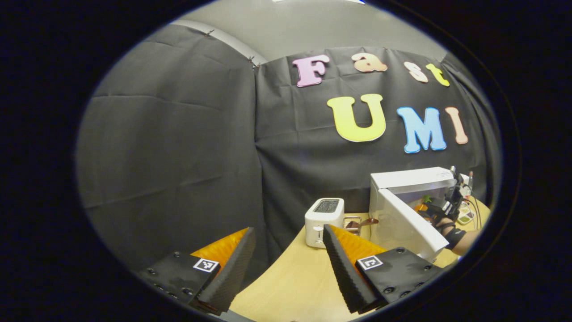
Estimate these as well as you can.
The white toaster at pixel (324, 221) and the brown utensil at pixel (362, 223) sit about 145 mm from each other.
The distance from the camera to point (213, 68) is 626 mm.
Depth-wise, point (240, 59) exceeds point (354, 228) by 399 mm.
